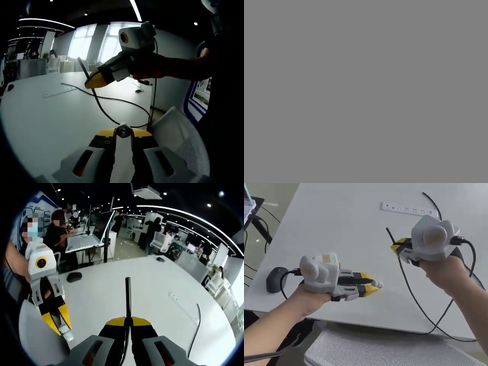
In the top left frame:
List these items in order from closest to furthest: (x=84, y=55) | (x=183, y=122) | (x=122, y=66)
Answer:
1. (x=122, y=66)
2. (x=183, y=122)
3. (x=84, y=55)

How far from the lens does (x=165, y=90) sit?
2.135 m

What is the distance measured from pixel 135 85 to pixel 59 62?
2.595 meters

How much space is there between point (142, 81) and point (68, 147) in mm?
1766

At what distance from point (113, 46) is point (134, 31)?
2921 millimetres

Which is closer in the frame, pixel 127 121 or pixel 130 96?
pixel 127 121

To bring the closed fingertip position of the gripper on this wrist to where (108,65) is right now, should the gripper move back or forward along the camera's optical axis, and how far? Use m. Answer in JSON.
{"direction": "forward", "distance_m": 0.064}

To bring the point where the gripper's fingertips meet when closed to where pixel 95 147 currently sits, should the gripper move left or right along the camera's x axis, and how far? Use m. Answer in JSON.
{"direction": "left", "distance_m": 0.029}

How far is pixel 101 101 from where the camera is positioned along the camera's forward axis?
0.513 meters

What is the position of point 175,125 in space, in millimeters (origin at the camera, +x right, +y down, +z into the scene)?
(221, 142, 271)

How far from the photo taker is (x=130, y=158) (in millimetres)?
200

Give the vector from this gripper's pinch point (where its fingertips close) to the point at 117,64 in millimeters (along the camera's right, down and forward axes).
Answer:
(-16, -115, 45)

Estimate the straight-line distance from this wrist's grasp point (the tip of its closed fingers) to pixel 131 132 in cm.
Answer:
1.2

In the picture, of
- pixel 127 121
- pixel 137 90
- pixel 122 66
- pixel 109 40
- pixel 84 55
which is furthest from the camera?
pixel 84 55

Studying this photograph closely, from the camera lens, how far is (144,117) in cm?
46.7

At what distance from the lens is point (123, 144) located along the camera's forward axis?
252mm

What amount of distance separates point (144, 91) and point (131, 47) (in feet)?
3.289

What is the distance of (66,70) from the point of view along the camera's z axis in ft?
9.203

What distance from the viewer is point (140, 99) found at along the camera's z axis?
0.753 meters

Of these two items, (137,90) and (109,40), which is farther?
(109,40)

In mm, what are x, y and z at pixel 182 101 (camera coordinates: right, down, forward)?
(1791, 294, 1974)

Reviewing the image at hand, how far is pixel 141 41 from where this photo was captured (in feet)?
0.419

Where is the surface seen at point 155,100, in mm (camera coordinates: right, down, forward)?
(984, 249, 2335)

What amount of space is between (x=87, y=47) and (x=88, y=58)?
601 millimetres

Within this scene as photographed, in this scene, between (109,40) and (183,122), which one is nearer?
(183,122)

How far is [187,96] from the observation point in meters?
1.717

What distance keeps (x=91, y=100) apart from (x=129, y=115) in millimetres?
259
